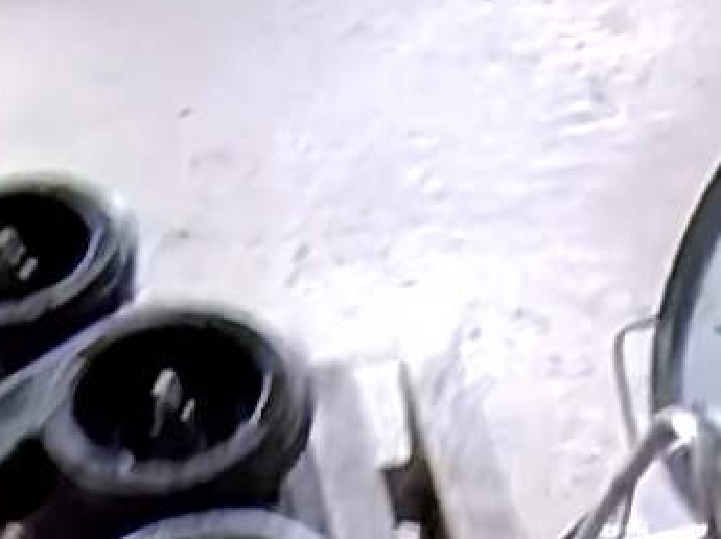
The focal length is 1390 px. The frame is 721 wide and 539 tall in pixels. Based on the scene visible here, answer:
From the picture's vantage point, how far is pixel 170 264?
6.708 ft

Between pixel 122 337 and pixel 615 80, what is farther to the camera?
pixel 615 80

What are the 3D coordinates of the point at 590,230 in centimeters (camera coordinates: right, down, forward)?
(34.2, -5.7, 206.8)

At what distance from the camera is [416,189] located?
210.6cm

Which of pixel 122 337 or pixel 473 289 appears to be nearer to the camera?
pixel 122 337

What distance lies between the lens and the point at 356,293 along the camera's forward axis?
6.669 ft

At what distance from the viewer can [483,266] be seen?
205.0 cm

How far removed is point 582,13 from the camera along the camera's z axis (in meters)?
2.449

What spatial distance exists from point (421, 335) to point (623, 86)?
56.1 cm

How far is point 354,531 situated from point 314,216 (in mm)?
1344

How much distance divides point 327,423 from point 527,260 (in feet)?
4.192

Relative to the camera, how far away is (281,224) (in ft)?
6.793

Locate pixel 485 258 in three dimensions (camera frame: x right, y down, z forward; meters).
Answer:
(0.185, -0.017, 2.048)

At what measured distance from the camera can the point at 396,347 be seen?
2085mm

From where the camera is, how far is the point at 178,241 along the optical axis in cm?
205.2

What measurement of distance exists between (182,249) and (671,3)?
3.394ft

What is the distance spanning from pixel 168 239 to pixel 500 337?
0.516 m

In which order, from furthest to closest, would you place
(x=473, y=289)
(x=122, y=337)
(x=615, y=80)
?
(x=615, y=80)
(x=473, y=289)
(x=122, y=337)

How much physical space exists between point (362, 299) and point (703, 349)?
1112mm

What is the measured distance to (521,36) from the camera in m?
2.408

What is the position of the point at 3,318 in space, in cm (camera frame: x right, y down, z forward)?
(-16.6, 2.3, 64.4)

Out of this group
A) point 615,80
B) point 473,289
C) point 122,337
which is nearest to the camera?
point 122,337
